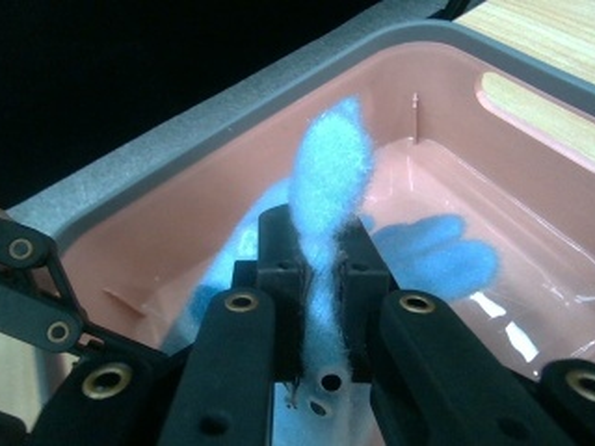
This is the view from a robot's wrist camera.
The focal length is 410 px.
Input: From this vantage point, how far off is the spot at pixel (335, 370), in cm? Just the number.
Output: 7.9
Input: distance camera the bin near (523, 175)
Measure in cm. Just the number.
Output: 23.8
Input: Of the spot at pixel (0, 422) and the spot at pixel (396, 38), which is a longer way from the camera?
Output: spot at pixel (396, 38)
Input: Out of the spot at pixel (439, 361) and the spot at pixel (237, 264), which is closer in?
Output: spot at pixel (439, 361)
Input: Tell which is farther away: the spot at pixel (590, 69) or the spot at pixel (458, 335).
Output: spot at pixel (590, 69)
Input: I'm wondering how far the spot at pixel (0, 422) is from the bin near (523, 175). Measure in cm. Just the number.
Output: 26.0
